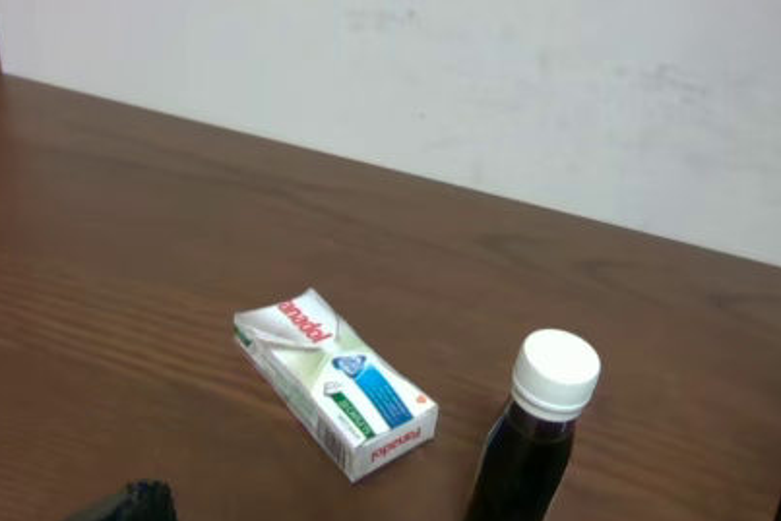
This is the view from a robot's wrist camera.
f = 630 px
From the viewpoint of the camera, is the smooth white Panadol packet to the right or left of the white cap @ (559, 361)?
left
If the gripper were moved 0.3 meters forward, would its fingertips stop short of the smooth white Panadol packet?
nope
